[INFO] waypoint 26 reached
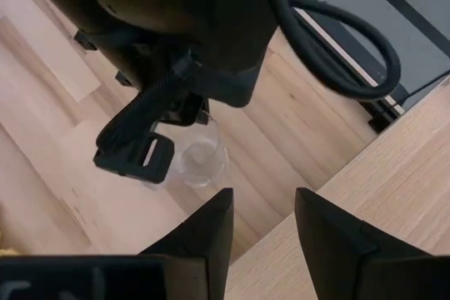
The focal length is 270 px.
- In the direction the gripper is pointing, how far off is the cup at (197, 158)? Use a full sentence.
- Depth-wise, along the approach, the cup at (197, 158) lies in front of the fingers by 23.4 cm.
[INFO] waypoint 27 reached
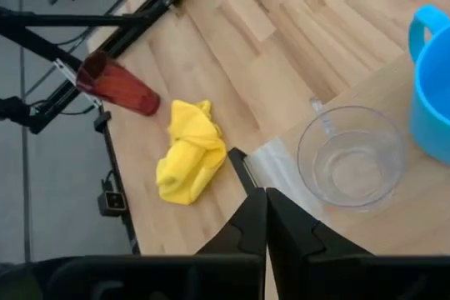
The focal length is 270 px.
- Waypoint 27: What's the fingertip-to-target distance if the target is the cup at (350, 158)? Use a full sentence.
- The gap from the gripper tips to the cup at (350, 158) is around 18.2 cm.
